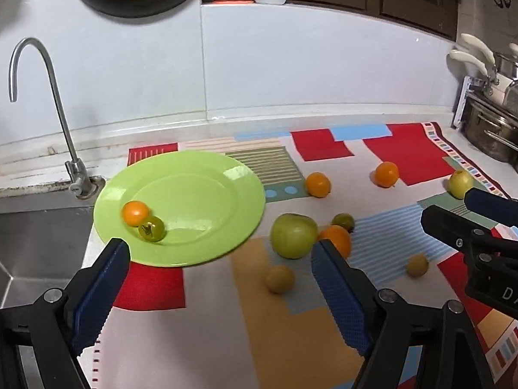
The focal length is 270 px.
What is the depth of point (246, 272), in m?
0.256
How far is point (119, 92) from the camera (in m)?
0.418
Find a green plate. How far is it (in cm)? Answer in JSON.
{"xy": [205, 197], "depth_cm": 35.2}
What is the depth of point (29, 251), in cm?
30.0
